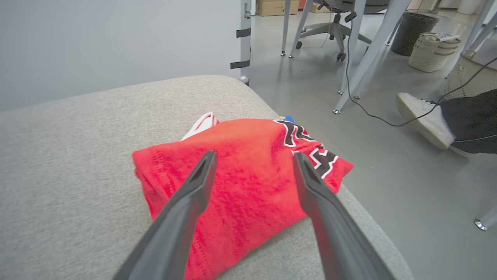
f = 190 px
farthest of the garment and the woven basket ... The woven basket.
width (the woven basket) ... 27 centimetres.
